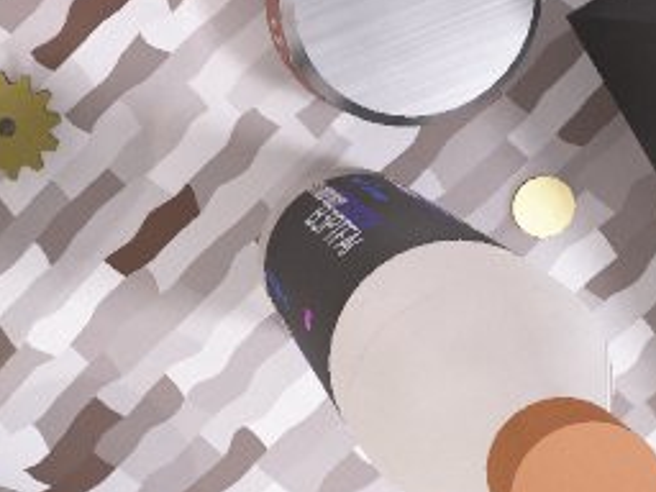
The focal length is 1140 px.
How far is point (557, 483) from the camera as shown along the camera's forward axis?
0.24 metres

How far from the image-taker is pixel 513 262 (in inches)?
11.49

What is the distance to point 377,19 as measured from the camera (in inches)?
14.71

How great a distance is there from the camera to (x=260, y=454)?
1.432 feet

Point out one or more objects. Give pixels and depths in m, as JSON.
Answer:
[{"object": "coin", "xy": [541, 206], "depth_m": 0.435}, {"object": "gear", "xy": [6, 144], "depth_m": 0.381}]

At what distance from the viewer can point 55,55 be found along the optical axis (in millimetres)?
387
